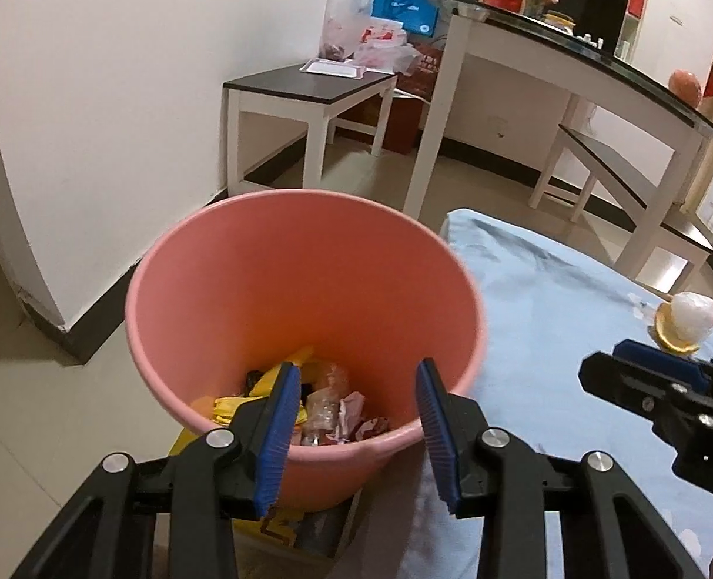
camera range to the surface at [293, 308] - 35.0 cm
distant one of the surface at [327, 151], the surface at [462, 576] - The surface at [327, 151]
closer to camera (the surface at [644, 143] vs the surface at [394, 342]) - The surface at [394, 342]
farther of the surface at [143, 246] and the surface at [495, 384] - The surface at [143, 246]
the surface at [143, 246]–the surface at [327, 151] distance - 109.5 cm
